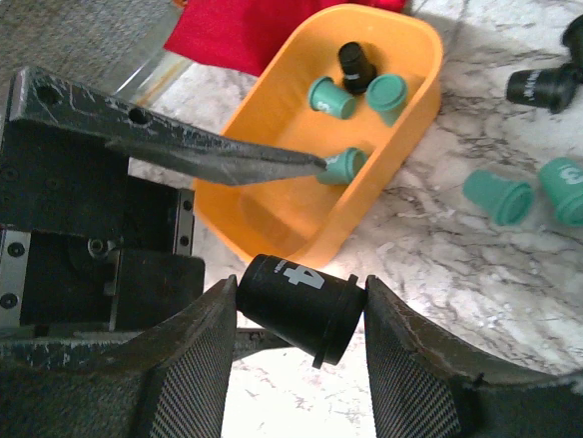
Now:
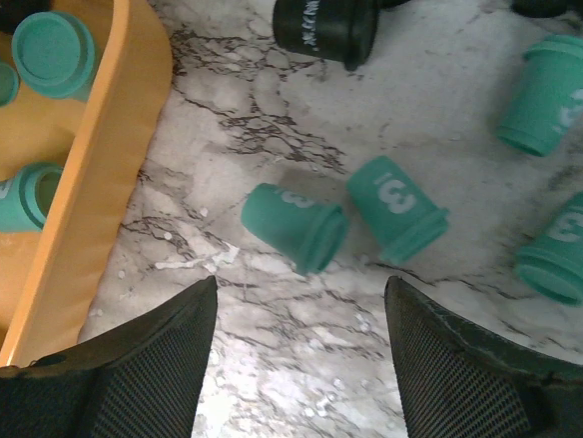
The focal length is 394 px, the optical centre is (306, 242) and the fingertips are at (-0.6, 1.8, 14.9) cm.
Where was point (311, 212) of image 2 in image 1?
[507, 183]
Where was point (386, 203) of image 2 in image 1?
[565, 179]
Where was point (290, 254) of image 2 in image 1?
[488, 211]
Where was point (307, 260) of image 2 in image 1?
[499, 213]
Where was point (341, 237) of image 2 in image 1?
[527, 207]
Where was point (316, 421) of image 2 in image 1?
[485, 330]
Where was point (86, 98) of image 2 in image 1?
[397, 115]
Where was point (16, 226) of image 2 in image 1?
[336, 180]
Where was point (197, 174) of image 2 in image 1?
[437, 166]
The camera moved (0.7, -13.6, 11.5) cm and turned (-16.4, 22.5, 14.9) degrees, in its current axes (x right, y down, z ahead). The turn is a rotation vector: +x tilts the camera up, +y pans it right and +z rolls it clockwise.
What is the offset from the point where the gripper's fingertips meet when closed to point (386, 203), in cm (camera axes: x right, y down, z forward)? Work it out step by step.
In image 1: (565, 179)
Lens distortion: small
With the camera's turn undone = (565, 179) rotated by (16.4, -22.5, -14.9) degrees = (361, 30)
Disparity in y = 30 - 203 = -173 px
Pixels from centre = 30 - 242 = -212 px
Depth = (focal length * move down - pixels from centre * move ahead) / disparity = (394 * (-13.6) - (-212) * 11.5) / (-173) = (-5358.4 - (-2438)) / (-173) = -2920.4 / (-173) = 16.9 cm
Right of the camera = (x - centre x) * depth / focal length = (386 - 306) * 16.9 / 394 = 3.4 cm
Down from the camera = (y - centre y) * depth / focal length = (203 - 242) * 16.9 / 394 = -1.7 cm
From the fingertips = (right, down, depth) - fingertips = (3.4, -1.7, 16.9) - (-0.6, 1.8, 14.9) = (4.0, -3.5, 2.0) cm
Between the fingers? no
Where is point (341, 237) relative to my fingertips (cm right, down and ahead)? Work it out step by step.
In image 1: (527, 207)
Lens distortion: small
With the camera's turn undone = (527, 207) rotated by (16.4, -22.5, -14.9) degrees = (334, 63)
Disparity in y = 63 - 237 = -174 px
Pixels from centre = 63 - 242 = -179 px
Depth = (focal length * move down - pixels from centre * move ahead) / disparity = (394 * (-13.6) - (-179) * 11.5) / (-174) = (-5358.4 - (-2058.5)) / (-174) = -3299.9 / (-174) = 19.0 cm
Right of the camera = (x - centre x) * depth / focal length = (341 - 306) * 19.0 / 394 = 1.7 cm
Down from the camera = (y - centre y) * depth / focal length = (237 - 242) * 19.0 / 394 = -0.2 cm
From the fingertips = (right, down, depth) - fingertips = (1.7, -0.2, 19.0) - (-0.6, 1.8, 14.9) = (2.3, -2.0, 4.1) cm
Between the fingers? no
